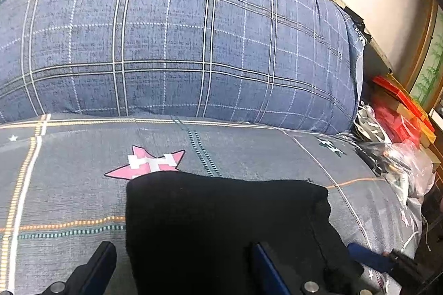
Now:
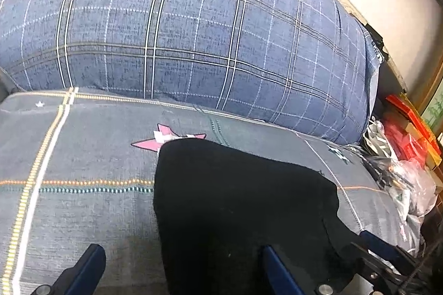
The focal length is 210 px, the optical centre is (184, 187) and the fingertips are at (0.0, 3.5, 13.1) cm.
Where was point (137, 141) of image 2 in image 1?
[111, 170]
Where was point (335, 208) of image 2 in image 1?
[325, 215]
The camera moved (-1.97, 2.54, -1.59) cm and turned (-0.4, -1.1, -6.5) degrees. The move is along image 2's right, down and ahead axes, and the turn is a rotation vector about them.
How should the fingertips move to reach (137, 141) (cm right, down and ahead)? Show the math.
Match in image 1: (111, 170)
Lens distortion: small
Corrected for the turn = (111, 170) rotated by (0.4, 1.1, 6.5) degrees = (118, 161)
Disparity in y = 161 - 141 = 20 px
Pixels from centre = 161 - 187 = -26 px
Depth = (focal length * move down - pixels from centre * move ahead) / disparity = (210 * 2.54 - (-26) * (-1.59)) / 20 = (533.4 - 41.34) / 20 = 492.06 / 20 = 24.6 cm
Right of the camera ~ -5.7 cm
Down from the camera ~ -5.6 cm
From the fingertips = (right, down, depth) - fingertips = (-5.7, -5.6, 24.6) - (0.0, 3.5, 13.1) = (-5.7, -9.1, 11.5) cm
Would closing now pinch that exact spot? no
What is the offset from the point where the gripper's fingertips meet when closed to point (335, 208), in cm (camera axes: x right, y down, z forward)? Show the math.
Match in image 1: (325, 215)
Lens distortion: too large to triangulate
Depth ~ 19.4 cm
Right of the camera ~ 17.2 cm
Down from the camera ~ 2.4 cm
From the fingertips = (right, down, depth) - fingertips = (17.2, 2.4, 19.4) - (0.0, 3.5, 13.1) = (17.2, -1.1, 6.3) cm
Would closing now pinch that exact spot? no
